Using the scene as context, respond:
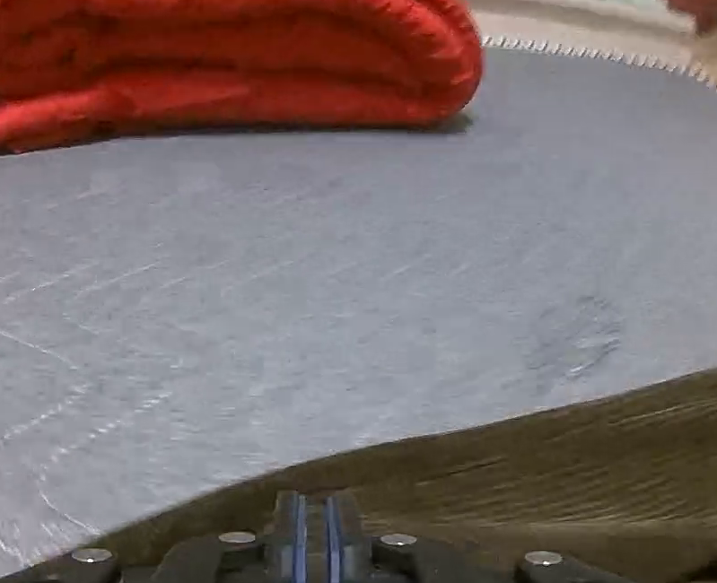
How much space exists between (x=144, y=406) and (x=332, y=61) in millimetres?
422

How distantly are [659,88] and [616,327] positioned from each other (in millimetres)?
969

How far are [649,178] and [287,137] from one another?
451 mm

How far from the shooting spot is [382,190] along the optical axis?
2.224 ft

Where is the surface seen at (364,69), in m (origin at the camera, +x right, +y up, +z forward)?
(0.008, 0.232, 0.669)

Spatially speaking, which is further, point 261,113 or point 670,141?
point 670,141

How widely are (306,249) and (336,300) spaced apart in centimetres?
8.3

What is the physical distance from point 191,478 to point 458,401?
0.544 feet

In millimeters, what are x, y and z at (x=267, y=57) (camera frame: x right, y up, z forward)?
(-88, 235, 636)

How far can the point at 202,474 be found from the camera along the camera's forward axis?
0.338 metres

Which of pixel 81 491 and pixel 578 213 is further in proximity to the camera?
pixel 578 213

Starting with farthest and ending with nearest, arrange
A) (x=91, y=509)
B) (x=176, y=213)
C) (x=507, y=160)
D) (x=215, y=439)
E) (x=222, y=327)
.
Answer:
(x=507, y=160) > (x=176, y=213) > (x=222, y=327) > (x=215, y=439) > (x=91, y=509)

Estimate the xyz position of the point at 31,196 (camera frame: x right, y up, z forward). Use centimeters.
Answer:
(-33.8, 10.4, 63.2)

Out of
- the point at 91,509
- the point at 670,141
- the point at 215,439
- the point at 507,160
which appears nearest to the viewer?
the point at 91,509

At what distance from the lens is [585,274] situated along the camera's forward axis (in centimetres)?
54.9

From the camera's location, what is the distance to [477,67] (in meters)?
0.715

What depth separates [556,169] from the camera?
2.516 ft

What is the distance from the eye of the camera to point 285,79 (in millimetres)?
666

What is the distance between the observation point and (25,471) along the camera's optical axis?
326 millimetres

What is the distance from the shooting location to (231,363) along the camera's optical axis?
42.3 cm

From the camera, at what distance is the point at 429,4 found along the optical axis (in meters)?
0.659

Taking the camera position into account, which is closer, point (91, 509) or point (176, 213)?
point (91, 509)

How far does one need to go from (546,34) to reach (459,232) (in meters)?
0.881
